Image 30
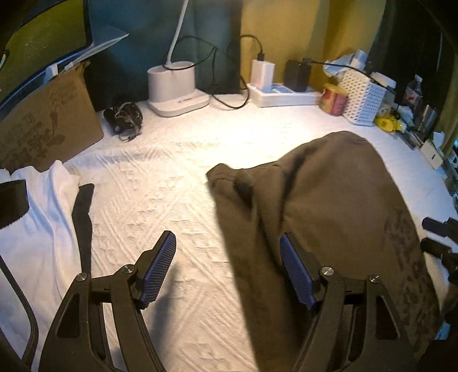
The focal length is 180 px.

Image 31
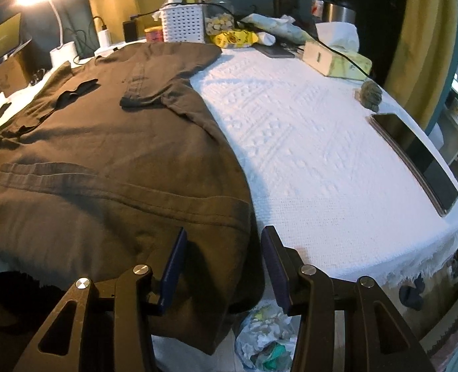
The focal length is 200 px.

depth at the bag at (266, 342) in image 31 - 0.35 m
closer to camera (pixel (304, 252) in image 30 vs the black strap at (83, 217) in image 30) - pixel (304, 252) in image 30
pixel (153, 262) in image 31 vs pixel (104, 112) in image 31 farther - pixel (104, 112) in image 31
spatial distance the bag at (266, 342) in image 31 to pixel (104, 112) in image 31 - 0.52 m
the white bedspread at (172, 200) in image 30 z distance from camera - 0.16 m
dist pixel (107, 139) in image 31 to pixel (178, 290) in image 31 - 0.16 m
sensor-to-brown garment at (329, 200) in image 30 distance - 0.15 m
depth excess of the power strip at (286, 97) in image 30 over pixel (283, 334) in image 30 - 0.21 m
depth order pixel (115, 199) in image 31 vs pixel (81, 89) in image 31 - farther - pixel (81, 89) in image 31
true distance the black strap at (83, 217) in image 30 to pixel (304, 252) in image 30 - 0.19 m
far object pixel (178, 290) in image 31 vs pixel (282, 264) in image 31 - pixel (178, 290) in image 31
